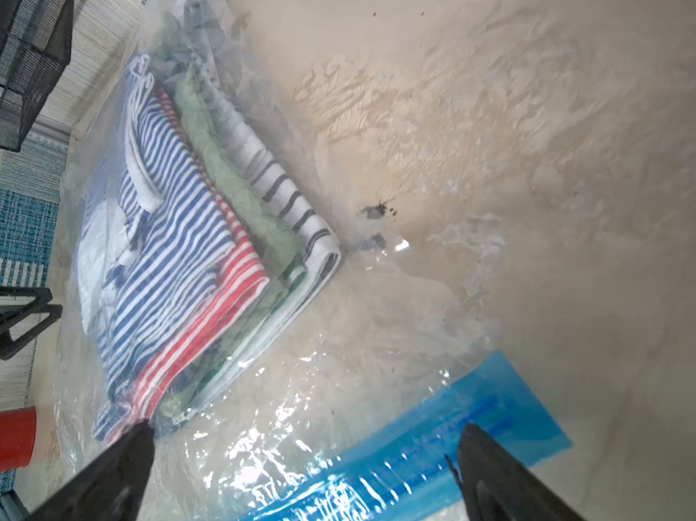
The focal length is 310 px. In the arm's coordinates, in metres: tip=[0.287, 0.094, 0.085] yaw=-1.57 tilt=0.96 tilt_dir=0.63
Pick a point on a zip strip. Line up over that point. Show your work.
Zip strip: pixel (406, 464)
Spot straight below the gripper: (399, 412)
Error right in the picture ≈ 0.005 m
Error up in the picture ≈ -0.017 m
Picture right, in the arm's axes = (cos(yaw), sin(yaw)) = (cos(-1.57), sin(-1.57)) = (0.001, -1.000)
Picture up, in the arm's axes = (-sin(yaw), cos(yaw)) = (1.000, 0.001)
Move = error right × picture right + error up × picture up = 0.005 × (0.001, -1.000) + (-0.017) × (1.000, 0.001) = (-0.017, -0.005) m
Target = tip + move = (0.287, 0.094) + (-0.017, -0.005) = (0.270, 0.089) m
Length of the move = √((-0.017)² + (-0.005)²) = 0.018 m
Lined up before the move (within 0.02 m)? 0.018 < 0.02, so yes
